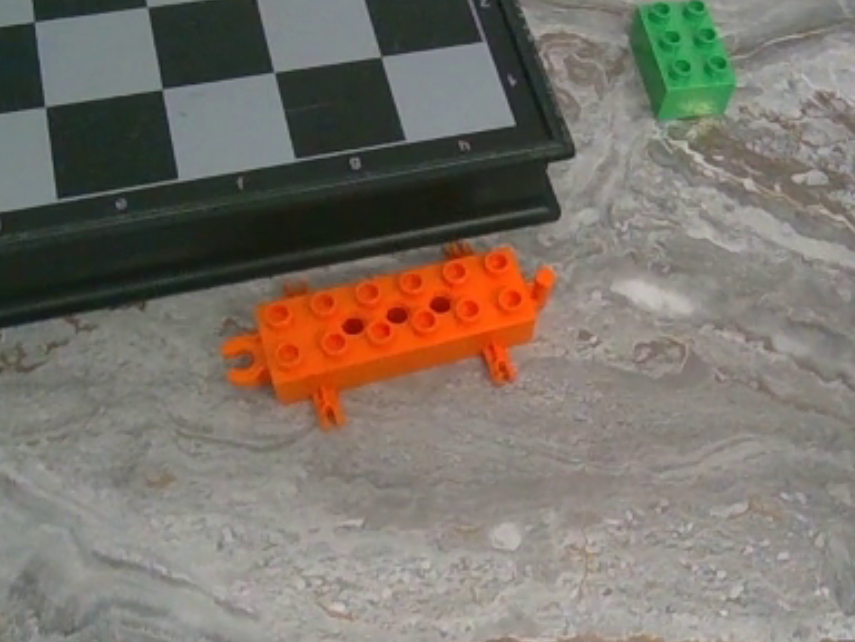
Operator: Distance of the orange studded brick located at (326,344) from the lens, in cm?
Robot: about 30.5 cm
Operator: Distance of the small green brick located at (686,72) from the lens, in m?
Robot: about 0.364 m
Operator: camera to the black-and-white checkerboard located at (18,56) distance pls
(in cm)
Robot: about 31.0 cm
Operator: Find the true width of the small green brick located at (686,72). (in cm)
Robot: about 3.7 cm
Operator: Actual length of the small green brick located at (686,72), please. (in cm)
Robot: about 5.2 cm
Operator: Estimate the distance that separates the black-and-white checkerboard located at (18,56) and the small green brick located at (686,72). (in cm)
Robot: about 25.6 cm
